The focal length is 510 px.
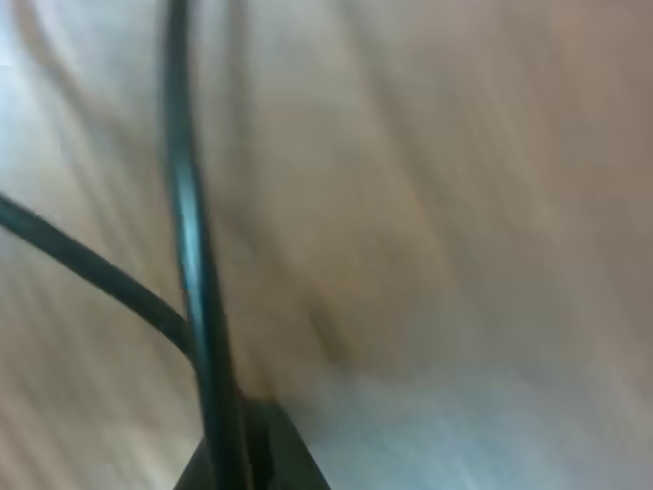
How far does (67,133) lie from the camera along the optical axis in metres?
0.085

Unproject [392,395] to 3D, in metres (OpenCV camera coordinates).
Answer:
(0.012, 0.029, 0.098)

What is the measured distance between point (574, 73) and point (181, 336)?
0.082m

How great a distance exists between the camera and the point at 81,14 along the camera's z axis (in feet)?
0.269

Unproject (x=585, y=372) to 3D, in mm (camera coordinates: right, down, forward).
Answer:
(47, 24, 100)

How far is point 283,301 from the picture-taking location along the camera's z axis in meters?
0.094

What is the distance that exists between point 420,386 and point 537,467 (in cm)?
2.8

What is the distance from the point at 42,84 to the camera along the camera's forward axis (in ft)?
0.274

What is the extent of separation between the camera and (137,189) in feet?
0.288

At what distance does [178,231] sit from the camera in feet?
0.288

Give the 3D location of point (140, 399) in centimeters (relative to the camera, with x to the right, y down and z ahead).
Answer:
(-3.6, 3.0, 9.5)

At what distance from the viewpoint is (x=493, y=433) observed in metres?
0.101

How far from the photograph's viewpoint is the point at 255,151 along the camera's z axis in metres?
0.088

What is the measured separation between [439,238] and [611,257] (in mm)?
31

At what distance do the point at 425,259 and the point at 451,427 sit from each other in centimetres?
3.3

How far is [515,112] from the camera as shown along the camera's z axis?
9.1 cm

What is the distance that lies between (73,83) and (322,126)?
0.045 meters

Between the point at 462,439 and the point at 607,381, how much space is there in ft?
0.093
